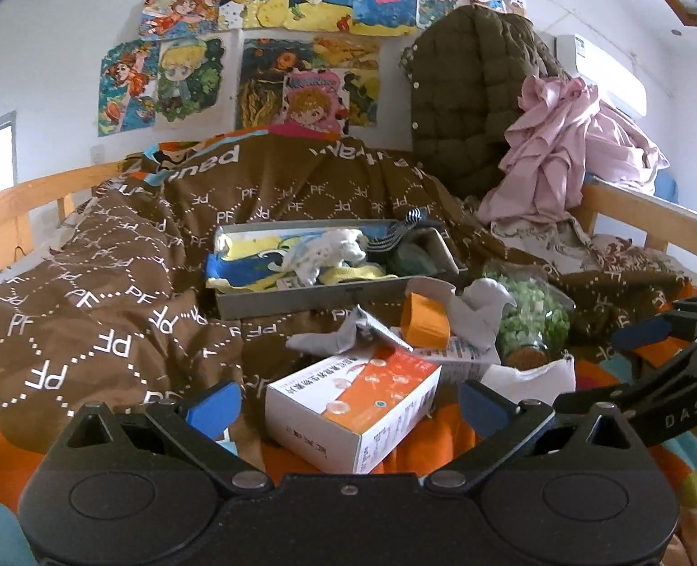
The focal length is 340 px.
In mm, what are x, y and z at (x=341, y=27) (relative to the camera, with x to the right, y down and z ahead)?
(-26, -978, 1020)

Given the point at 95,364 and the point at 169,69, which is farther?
the point at 169,69

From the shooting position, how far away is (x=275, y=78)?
41.46 inches

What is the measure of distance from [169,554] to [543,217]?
2.385 ft

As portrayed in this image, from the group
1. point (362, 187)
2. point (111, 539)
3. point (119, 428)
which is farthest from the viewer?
point (362, 187)

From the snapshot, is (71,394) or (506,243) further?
(506,243)

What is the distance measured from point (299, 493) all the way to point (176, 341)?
0.942ft

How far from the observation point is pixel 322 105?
1130 mm

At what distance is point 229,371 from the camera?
0.258 metres

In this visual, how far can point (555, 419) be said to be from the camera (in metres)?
0.080

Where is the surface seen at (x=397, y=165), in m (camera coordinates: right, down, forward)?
(0.124, -0.302, 0.827)

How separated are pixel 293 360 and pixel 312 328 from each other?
6.3 centimetres

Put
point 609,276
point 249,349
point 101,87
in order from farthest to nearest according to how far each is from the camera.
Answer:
point 101,87 > point 609,276 > point 249,349

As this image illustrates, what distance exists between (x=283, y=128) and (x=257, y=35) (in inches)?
21.06

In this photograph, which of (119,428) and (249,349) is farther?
(249,349)

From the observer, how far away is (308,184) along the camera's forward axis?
720 millimetres

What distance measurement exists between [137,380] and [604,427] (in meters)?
0.295

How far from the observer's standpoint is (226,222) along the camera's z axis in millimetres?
608

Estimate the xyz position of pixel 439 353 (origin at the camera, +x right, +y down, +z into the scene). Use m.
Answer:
(0.089, 0.068, 0.316)

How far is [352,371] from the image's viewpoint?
0.245 meters

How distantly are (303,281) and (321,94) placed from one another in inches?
38.40

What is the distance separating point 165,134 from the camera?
1.024 m

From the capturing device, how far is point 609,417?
69 mm
